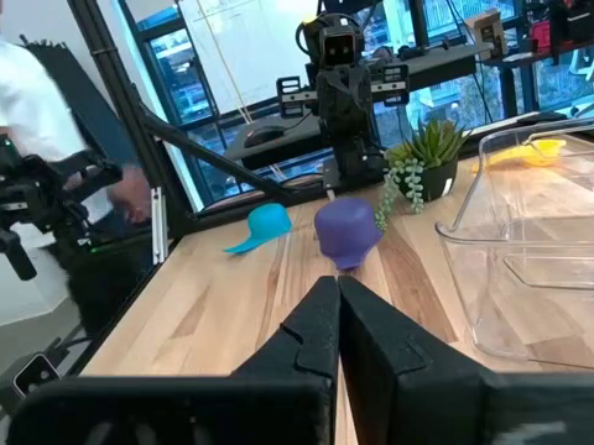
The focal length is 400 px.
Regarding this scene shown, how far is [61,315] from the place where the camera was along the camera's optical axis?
2.77m

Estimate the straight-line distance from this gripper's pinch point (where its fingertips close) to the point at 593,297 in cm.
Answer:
32.1

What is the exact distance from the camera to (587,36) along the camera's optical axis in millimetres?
1980

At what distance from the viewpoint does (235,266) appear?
23.53 inches

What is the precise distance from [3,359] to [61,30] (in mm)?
2217

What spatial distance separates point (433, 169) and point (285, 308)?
0.29 meters

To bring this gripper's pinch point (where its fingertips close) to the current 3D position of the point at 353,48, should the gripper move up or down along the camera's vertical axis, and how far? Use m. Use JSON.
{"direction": "up", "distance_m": 0.260}

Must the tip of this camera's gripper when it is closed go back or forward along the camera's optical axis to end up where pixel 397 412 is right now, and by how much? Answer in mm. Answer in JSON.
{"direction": "back", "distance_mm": 50}

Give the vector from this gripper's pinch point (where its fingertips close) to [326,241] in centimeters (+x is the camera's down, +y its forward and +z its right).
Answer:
(0.5, 40.0, 2.5)

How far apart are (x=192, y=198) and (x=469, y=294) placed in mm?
638

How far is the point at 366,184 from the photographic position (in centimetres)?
73.8

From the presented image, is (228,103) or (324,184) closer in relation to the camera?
(324,184)

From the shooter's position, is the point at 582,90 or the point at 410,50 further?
the point at 582,90

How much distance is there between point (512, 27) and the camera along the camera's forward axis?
8.834 ft

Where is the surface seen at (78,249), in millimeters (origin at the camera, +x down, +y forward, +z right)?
(56, 850, -461)

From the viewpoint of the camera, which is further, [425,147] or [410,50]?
[410,50]

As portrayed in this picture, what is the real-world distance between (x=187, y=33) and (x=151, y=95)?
0.61 meters

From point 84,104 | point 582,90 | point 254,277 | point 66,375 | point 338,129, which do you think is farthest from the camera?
point 582,90

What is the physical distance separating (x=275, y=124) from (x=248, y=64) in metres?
2.21

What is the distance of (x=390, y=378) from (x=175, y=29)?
3710mm

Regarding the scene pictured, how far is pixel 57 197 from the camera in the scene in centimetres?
80.4

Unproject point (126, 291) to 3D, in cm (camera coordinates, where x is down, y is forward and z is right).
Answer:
(12.3, 72.0, -30.4)

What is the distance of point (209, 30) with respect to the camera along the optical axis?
3.16 meters

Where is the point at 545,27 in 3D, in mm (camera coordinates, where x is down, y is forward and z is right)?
(-1042, 2117, 1325)

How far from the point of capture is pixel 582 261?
0.37 meters

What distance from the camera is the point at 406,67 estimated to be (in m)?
0.55

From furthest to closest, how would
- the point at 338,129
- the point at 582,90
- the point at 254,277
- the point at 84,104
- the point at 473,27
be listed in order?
the point at 582,90 → the point at 84,104 → the point at 473,27 → the point at 338,129 → the point at 254,277
